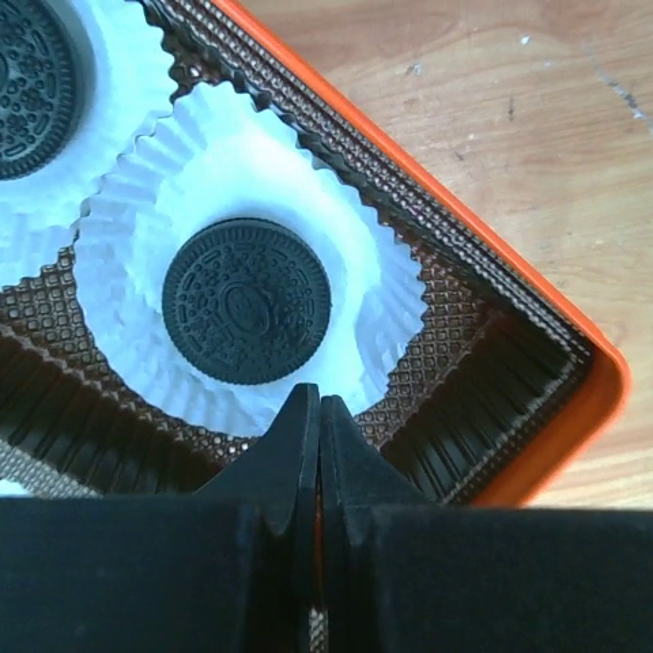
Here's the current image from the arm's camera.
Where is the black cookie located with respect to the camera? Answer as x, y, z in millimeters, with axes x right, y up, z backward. [-20, 9, -160]
